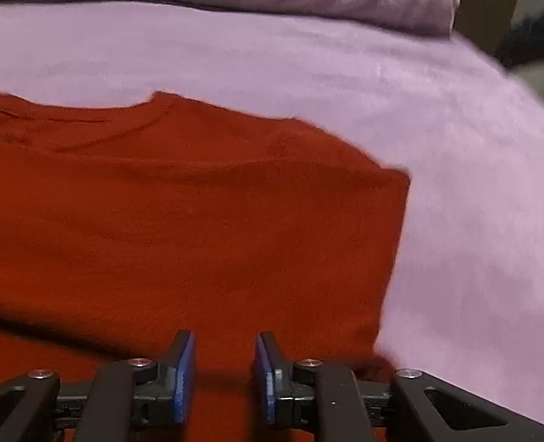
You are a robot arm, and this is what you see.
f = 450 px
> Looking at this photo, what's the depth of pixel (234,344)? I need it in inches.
6.7 in.
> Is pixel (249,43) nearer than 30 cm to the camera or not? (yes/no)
No.
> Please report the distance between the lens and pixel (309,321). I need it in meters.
0.184 m.
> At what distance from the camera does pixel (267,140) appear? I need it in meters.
0.295 m.
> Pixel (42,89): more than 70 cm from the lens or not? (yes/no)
No.
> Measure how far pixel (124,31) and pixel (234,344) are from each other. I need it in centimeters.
46.4 cm.
